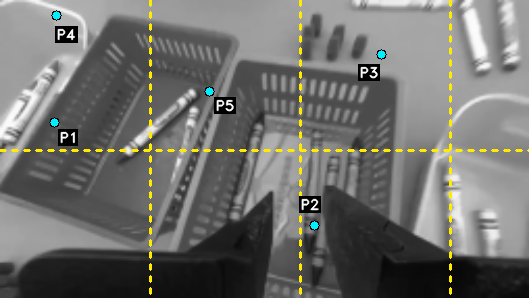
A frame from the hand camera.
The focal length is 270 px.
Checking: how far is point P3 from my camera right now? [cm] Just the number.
24.0
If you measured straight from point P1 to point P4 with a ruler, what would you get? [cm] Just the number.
10.3
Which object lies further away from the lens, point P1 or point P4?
point P4
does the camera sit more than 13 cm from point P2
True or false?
true
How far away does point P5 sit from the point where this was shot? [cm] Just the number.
24.0
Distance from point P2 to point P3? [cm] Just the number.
16.5
